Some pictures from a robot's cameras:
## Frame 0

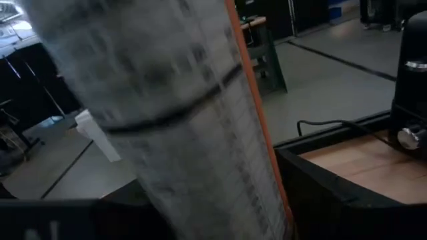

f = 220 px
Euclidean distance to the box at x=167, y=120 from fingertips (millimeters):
69
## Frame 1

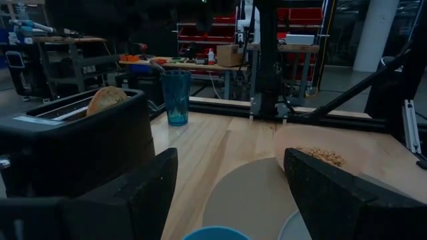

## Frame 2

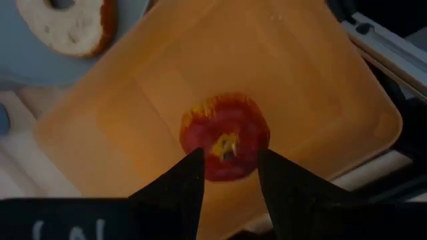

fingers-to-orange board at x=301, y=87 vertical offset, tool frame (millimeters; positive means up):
+13
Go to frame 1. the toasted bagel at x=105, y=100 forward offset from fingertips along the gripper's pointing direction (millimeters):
251
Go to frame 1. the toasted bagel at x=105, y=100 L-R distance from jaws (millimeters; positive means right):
-193
